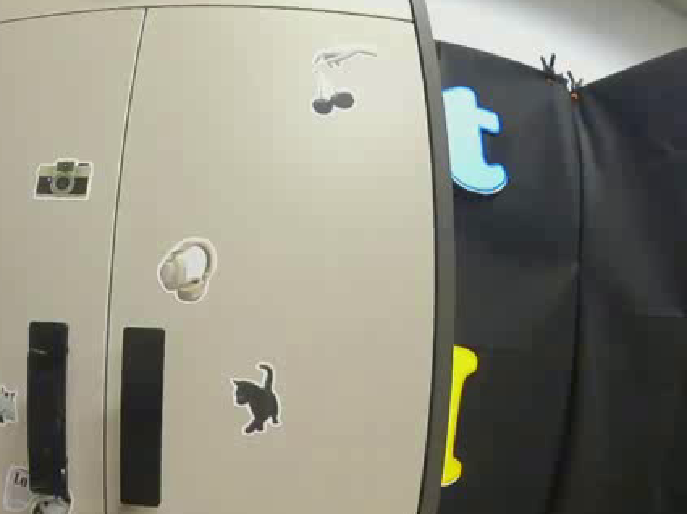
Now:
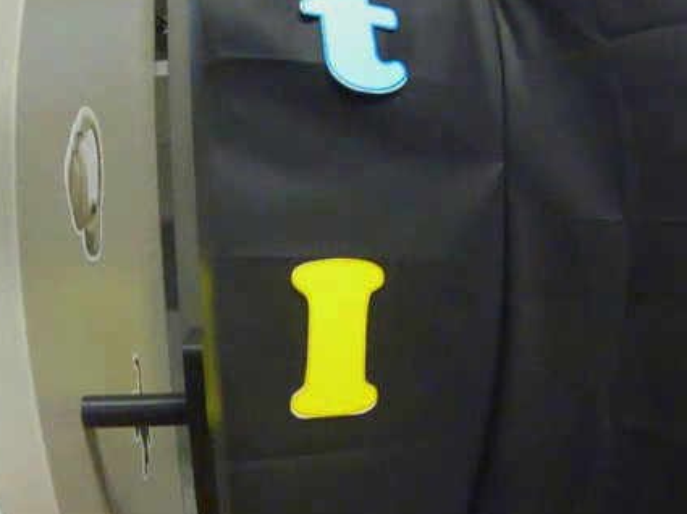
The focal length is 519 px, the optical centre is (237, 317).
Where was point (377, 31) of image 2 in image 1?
[483, 134]
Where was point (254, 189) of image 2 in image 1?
hidden
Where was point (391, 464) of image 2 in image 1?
out of view
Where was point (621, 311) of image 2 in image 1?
[672, 393]
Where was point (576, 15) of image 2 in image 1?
[649, 125]
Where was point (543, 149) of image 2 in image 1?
[615, 253]
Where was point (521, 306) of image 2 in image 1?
[587, 389]
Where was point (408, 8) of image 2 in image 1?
[506, 113]
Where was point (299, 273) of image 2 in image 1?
hidden
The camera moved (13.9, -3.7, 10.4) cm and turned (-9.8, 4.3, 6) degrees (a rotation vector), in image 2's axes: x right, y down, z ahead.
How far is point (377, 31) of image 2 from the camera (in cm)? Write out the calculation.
Same point in image 1: (483, 134)
Lens distortion: too large to triangulate
Estimated depth ≈ 79.5 cm
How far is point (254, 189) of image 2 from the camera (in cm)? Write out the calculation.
Same point in image 1: hidden, so can't triangulate
Estimated depth ≈ 80.4 cm
